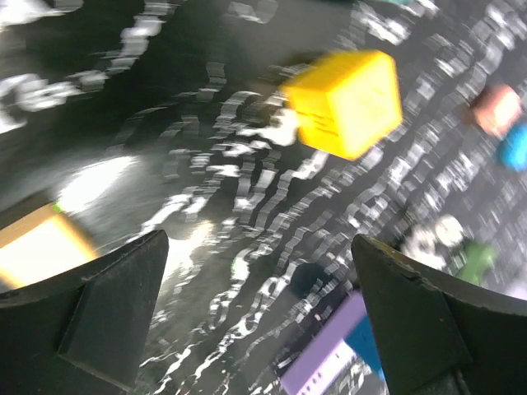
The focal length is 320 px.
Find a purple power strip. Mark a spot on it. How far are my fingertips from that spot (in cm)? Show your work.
Where the fingertips would meet: at (260, 242), depth ~ 14.9 cm
Purple power strip: at (311, 374), depth ~ 40.2 cm
Forward = object depth - fingertip depth = 40.2 - 14.9 = 25.3 cm
Right of the fingertips ~ 6.1 cm
Down from the fingertips ~ 20.0 cm
Total distance = sqrt(forward**2 + right**2 + down**2) = sqrt(25.3**2 + 6.1**2 + 20.0**2) = 32.8 cm
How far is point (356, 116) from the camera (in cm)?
23.7
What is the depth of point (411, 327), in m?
0.09
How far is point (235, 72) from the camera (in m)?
0.24
